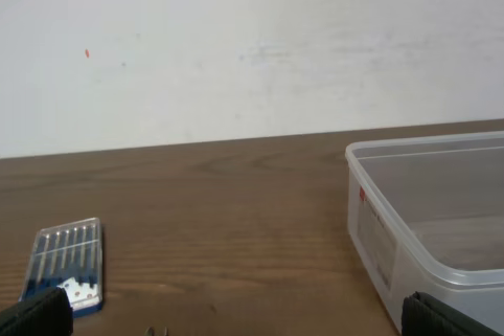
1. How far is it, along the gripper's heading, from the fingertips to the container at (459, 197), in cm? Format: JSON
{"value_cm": 25.5}
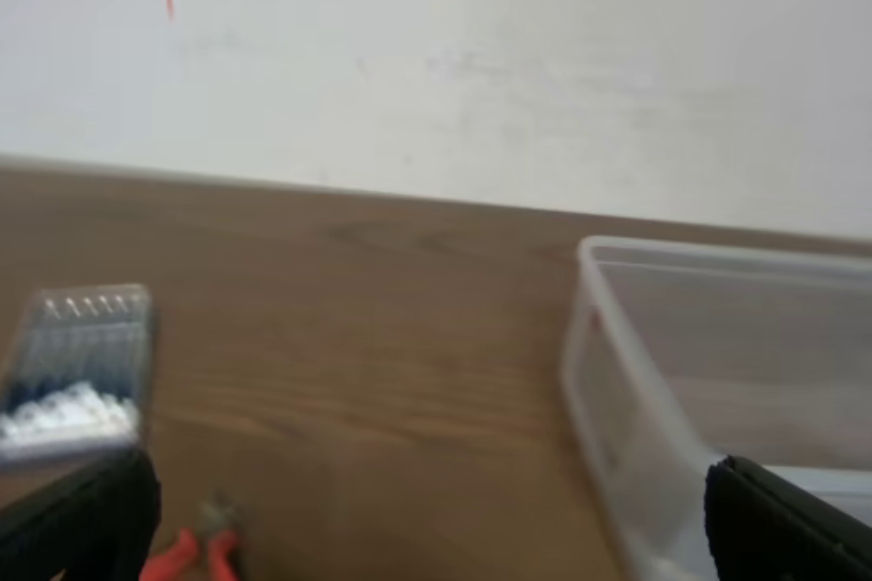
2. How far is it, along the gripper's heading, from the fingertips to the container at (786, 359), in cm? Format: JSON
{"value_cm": 26.4}
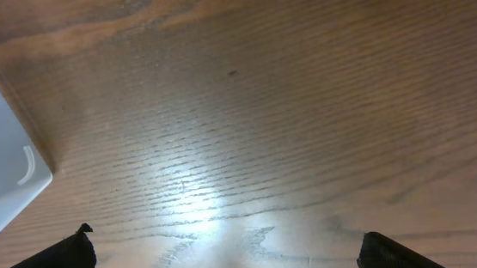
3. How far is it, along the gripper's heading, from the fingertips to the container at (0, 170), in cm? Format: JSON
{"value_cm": 13.9}
